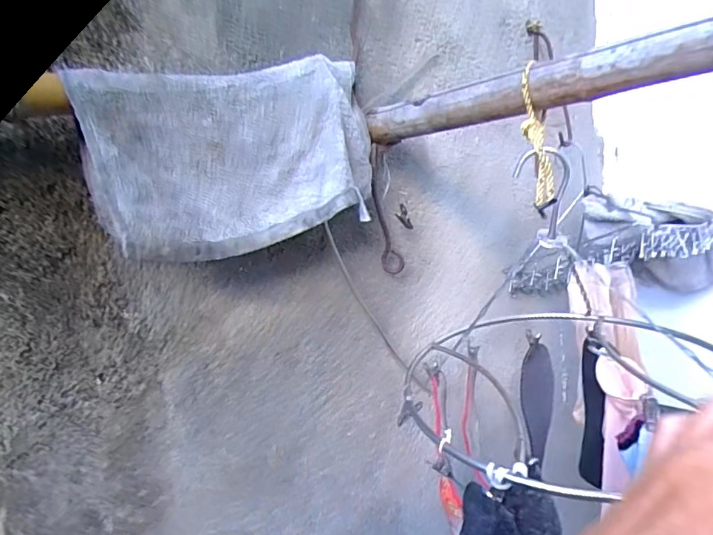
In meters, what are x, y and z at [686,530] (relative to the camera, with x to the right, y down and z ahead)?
(0.124, 0.099, 0.184)

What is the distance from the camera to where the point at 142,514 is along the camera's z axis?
516mm

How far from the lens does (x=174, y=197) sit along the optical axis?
0.455m

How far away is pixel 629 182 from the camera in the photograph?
40.46 inches

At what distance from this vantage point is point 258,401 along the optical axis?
59.2 cm

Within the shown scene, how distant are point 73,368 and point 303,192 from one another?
11.44 inches

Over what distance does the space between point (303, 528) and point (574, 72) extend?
60.7 centimetres

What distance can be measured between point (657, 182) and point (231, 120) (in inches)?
35.34

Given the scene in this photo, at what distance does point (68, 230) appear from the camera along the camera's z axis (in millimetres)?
479

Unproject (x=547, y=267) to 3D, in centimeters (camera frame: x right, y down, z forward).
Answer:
(33.5, 0.1, 85.7)

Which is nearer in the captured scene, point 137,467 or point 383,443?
point 137,467

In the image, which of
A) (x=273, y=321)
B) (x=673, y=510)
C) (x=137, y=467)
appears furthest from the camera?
(x=273, y=321)

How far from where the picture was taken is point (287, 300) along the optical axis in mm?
609

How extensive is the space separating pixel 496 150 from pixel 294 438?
1.871 ft

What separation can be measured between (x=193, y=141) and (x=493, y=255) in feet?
1.798

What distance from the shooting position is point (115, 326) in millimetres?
493

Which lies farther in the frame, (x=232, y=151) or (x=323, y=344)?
(x=323, y=344)

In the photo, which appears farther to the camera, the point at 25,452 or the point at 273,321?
the point at 273,321

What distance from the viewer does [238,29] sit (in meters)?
0.565

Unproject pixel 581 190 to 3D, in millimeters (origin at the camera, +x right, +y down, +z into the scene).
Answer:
(398, -137, 867)

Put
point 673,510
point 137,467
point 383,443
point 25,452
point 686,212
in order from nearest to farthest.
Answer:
point 673,510, point 25,452, point 137,467, point 383,443, point 686,212

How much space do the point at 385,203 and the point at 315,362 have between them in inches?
9.30

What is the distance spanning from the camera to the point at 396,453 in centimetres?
72.8
